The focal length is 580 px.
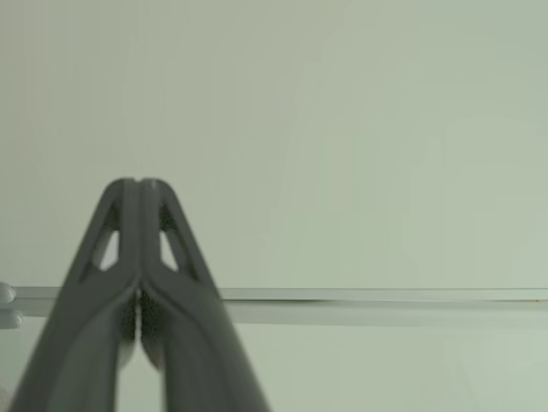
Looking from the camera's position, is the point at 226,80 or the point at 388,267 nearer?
the point at 226,80

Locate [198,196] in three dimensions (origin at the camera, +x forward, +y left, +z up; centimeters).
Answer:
(76.1, 9.8, 1.3)

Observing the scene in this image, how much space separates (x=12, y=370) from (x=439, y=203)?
0.757 m

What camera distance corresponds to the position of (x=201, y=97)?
0.662 meters

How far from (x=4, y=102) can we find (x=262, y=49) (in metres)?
0.307

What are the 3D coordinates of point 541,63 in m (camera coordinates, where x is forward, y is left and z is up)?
(0.689, -0.281, 0.154)

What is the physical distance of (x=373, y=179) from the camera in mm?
780

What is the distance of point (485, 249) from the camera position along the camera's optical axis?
889 millimetres

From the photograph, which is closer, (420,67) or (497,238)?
(420,67)

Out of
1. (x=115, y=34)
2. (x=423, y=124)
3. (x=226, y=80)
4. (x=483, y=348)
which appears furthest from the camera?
(x=483, y=348)

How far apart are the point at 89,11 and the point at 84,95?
10.6 cm

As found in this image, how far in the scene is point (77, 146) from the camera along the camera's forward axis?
26.83 inches

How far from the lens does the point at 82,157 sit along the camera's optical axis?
695 mm

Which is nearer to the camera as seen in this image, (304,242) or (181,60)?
(181,60)

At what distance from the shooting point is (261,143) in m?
0.719

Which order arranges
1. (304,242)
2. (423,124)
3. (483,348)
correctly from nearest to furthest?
(423,124) < (304,242) < (483,348)

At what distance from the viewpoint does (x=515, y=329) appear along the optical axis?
100.1cm

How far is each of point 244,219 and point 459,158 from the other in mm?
273

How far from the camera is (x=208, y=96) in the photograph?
661 millimetres

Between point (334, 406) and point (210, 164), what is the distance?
59.1 cm

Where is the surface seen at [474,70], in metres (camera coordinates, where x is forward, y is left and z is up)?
(0.685, -0.213, 0.149)

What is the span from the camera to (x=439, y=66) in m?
0.677

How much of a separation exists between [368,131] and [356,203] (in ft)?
0.373
